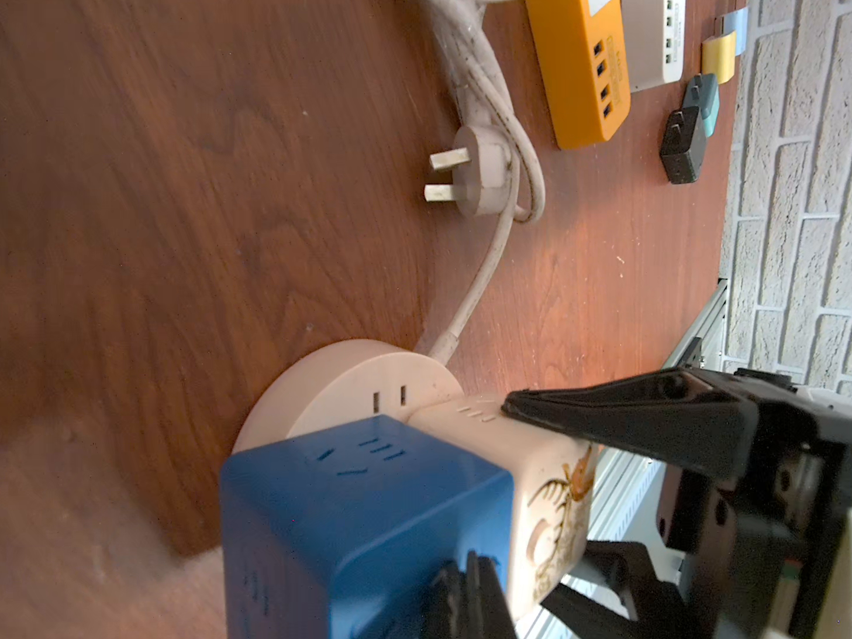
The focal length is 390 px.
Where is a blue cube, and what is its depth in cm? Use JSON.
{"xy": [353, 505], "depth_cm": 8.9}
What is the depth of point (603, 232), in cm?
32.5
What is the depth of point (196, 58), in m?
0.11
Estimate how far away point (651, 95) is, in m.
0.34
